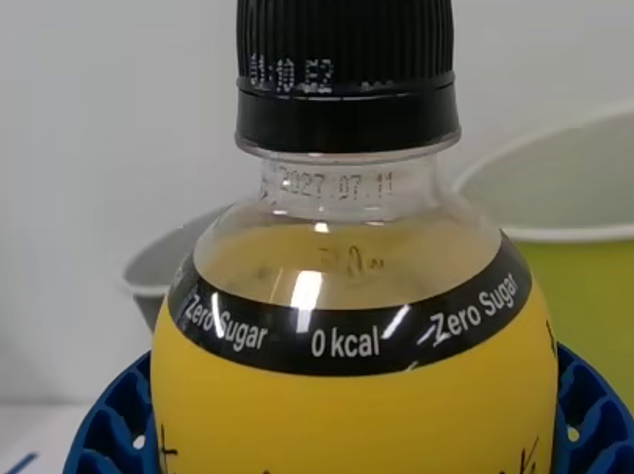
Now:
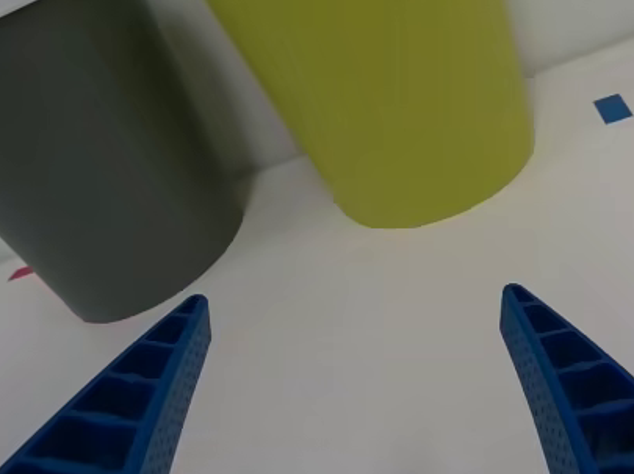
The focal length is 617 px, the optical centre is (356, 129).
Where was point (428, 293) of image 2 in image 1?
out of view
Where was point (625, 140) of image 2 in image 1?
out of view
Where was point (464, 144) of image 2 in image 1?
out of view
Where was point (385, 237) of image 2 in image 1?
out of view
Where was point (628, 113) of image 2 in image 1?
out of view
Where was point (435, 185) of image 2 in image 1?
out of view
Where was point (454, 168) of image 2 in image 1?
out of view
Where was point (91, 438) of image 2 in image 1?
on the gripper
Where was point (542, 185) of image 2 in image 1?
out of view
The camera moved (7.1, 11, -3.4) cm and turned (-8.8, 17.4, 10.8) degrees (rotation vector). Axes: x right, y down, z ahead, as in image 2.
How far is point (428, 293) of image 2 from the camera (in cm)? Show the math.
Match in image 1: out of view, so can't triangulate
Depth ≈ 35.1 cm
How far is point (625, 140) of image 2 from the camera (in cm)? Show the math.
Match in image 1: out of view, so can't triangulate
Depth ≈ 40.4 cm
